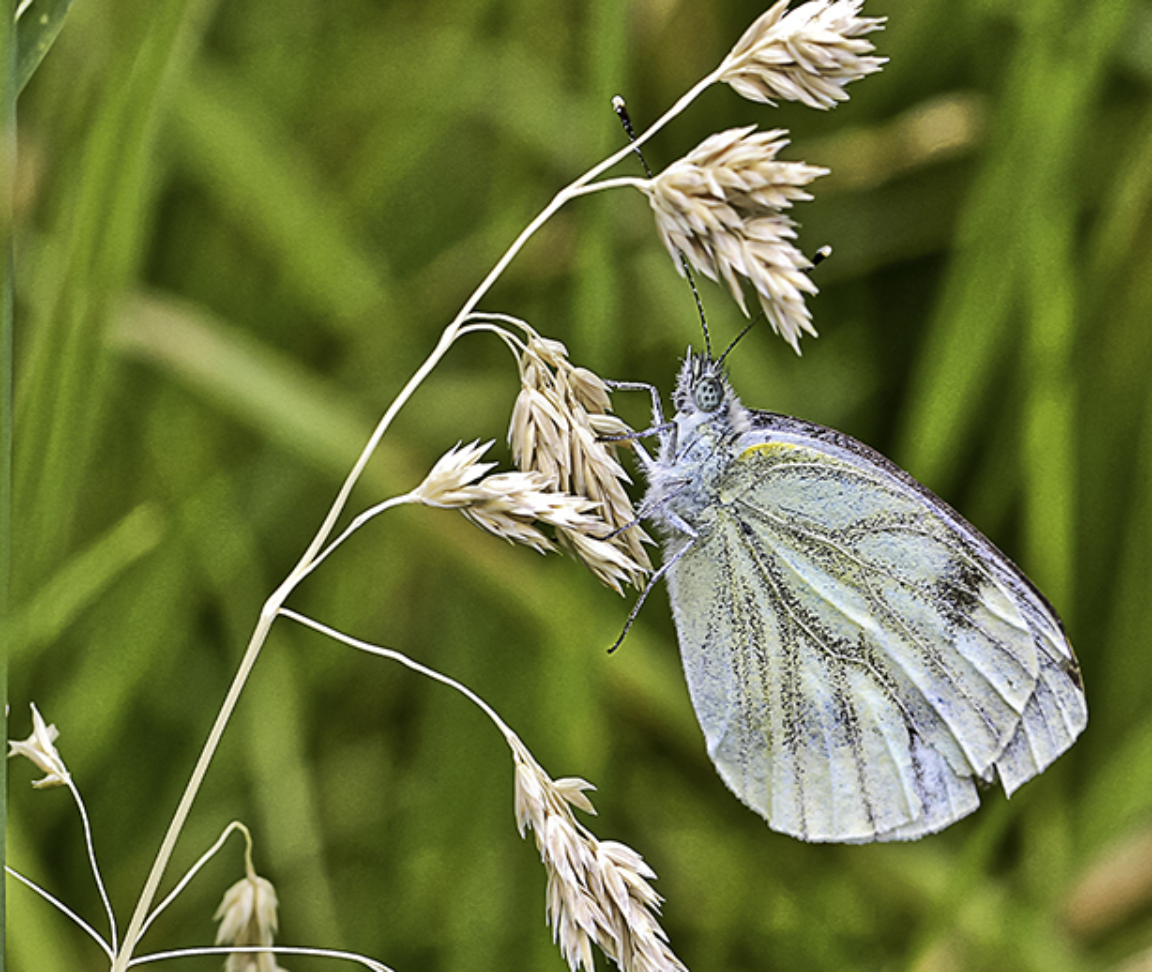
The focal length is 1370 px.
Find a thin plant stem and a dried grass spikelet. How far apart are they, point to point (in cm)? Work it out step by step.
Thin plant stem: pixel (406, 663), depth ≈ 6.6 cm
Dried grass spikelet: pixel (576, 453), depth ≈ 8.2 cm
Difference across the image ≈ 1.3 cm
Depth difference = 8.2 - 6.6 = 1.6 cm
Distance = sqrt(difference across the image^2 + depth difference^2) = sqrt(1.3^2 + 1.6^2) = 2.1 cm
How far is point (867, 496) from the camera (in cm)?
10.5
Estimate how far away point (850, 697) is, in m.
0.107
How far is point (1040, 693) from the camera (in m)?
0.102
